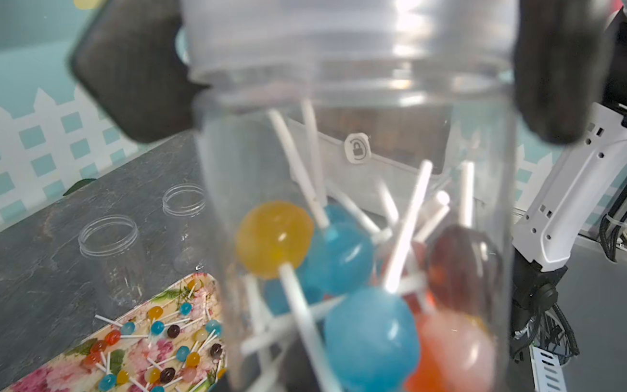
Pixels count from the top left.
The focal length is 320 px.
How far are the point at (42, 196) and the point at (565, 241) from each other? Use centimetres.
81.9 cm.

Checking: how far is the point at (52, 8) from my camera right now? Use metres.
0.569 m.

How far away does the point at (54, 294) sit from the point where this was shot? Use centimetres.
50.2 cm.

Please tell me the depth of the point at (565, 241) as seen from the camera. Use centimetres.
33.5 cm.

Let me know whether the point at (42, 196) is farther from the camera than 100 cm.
No.

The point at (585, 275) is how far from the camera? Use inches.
22.3 in.

